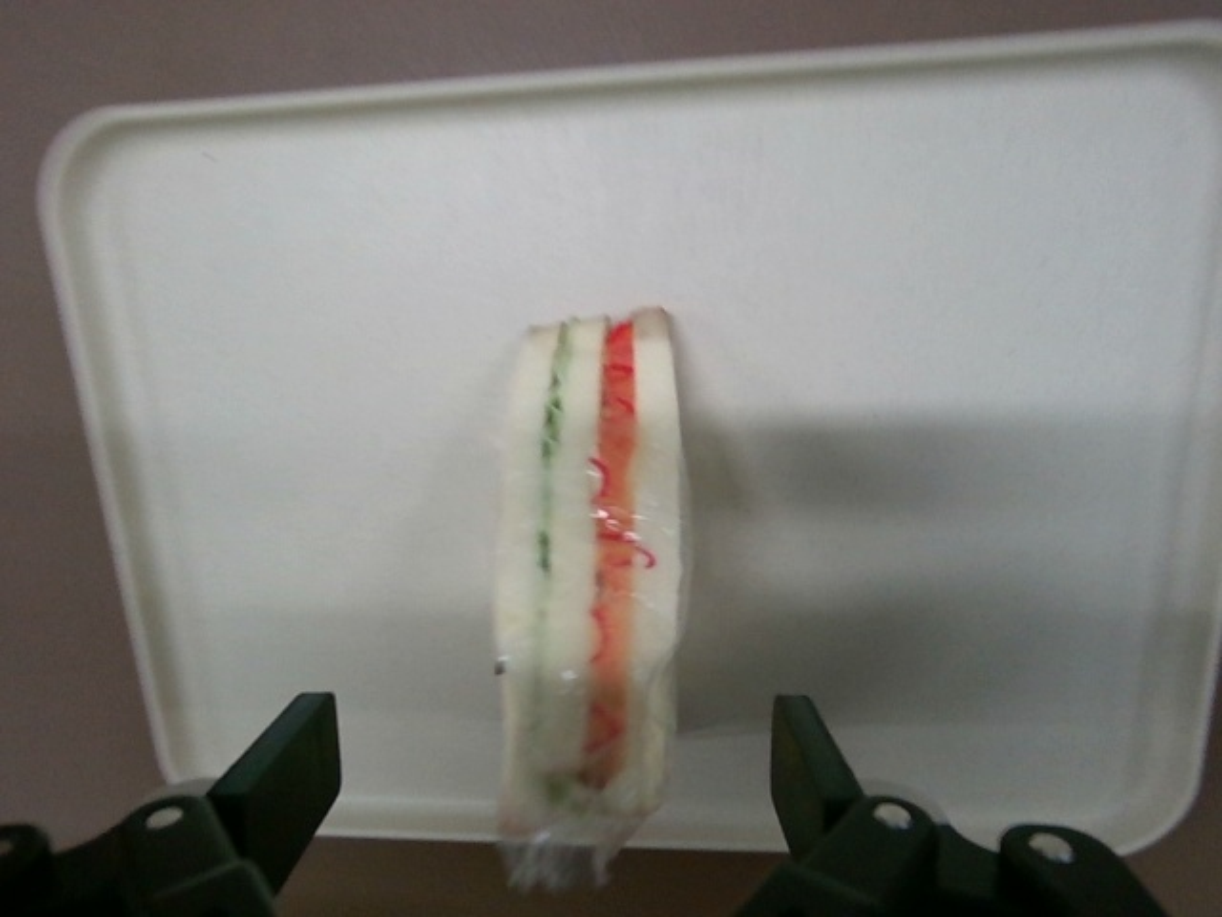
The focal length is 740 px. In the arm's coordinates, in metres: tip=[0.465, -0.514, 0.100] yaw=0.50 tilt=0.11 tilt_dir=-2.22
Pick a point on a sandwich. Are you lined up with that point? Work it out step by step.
Sandwich: at (587, 575)
Spot straight below the gripper: (570, 678)
Gap right in the image ≈ 0.002 m
Gap up in the image ≈ 0.019 m
Image right, in the arm's axes = (cos(yaw), sin(yaw)) = (cos(0.50), sin(0.50)) = (0.878, 0.479)
Image up, in the arm's axes = (-sin(yaw), cos(yaw)) = (-0.479, 0.878)
Move = gap right × image right + gap up × image up = 0.002 × (0.878, 0.479) + 0.019 × (-0.479, 0.878) = (-0.007, 0.018) m
Target = tip + move = (0.465, -0.514) + (-0.007, 0.018) = (0.458, -0.496) m
Distance to move = √((-0.007)² + 0.018²) = 0.019 m
Lined up (within 0.02 m)? 0.019 < 0.02, so yes
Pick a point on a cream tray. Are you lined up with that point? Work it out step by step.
Cream tray: at (917, 287)
Spot straight below the gripper: (570, 678)
Gap right in the image ≈ 0.098 m
Gap up in the image ≈ 0.091 m
Image right, in the arm's axes = (cos(yaw), sin(yaw)) = (cos(0.50), sin(0.50)) = (0.878, 0.479)
Image up, in the arm's axes = (-sin(yaw), cos(yaw)) = (-0.479, 0.878)
Move = gap right × image right + gap up × image up = 0.098 × (0.878, 0.479) + 0.091 × (-0.479, 0.878) = (0.042, 0.127) m
Target = tip + move = (0.465, -0.514) + (0.042, 0.127) = (0.507, -0.387) m
Distance to move = √(0.042² + 0.127²) = 0.134 m
Lined up (within 0.02 m)? 0.134 ≥ 0.02, so no
